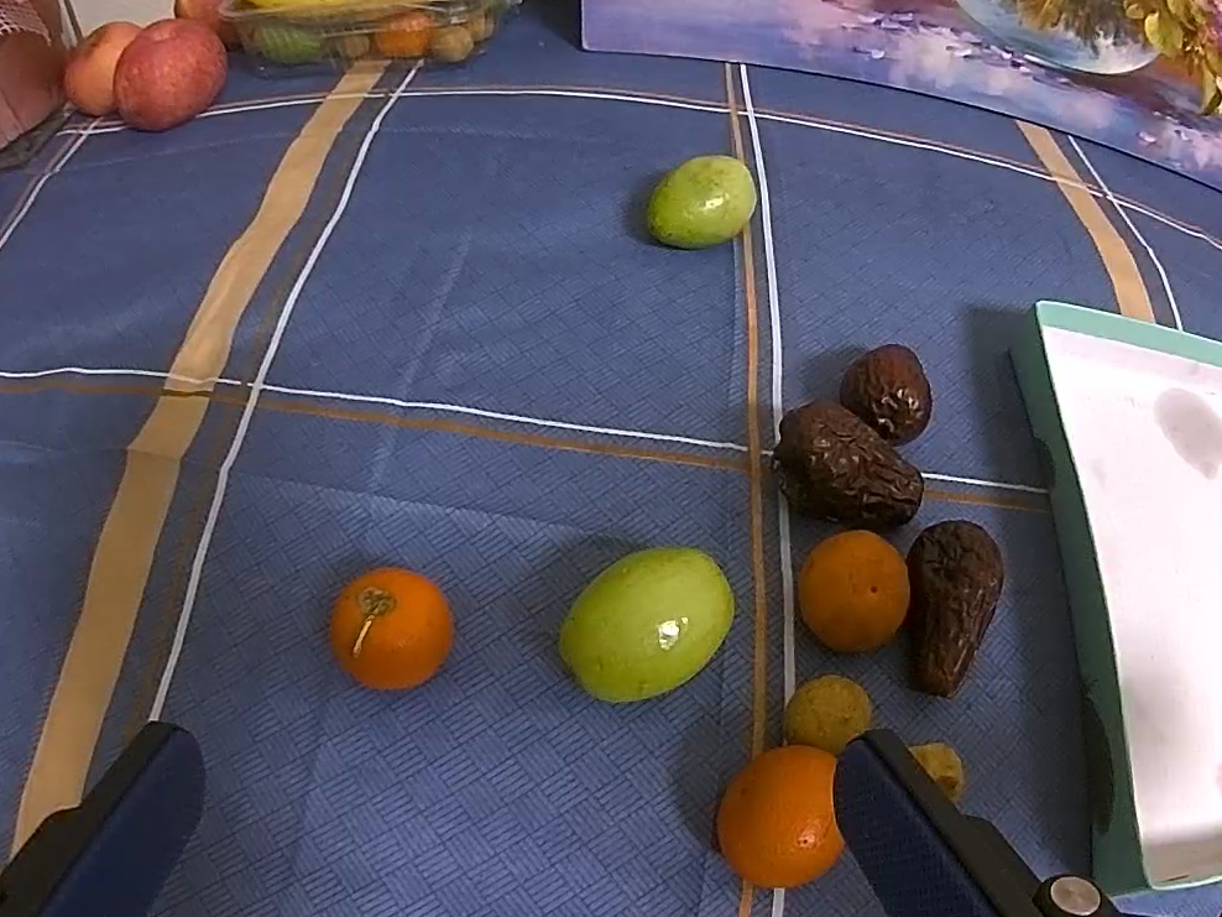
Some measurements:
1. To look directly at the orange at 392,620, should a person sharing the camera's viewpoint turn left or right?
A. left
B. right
A
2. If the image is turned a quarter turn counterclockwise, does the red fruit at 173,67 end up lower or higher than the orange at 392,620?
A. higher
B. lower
B
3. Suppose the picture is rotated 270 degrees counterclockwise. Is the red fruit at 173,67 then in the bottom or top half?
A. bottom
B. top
B
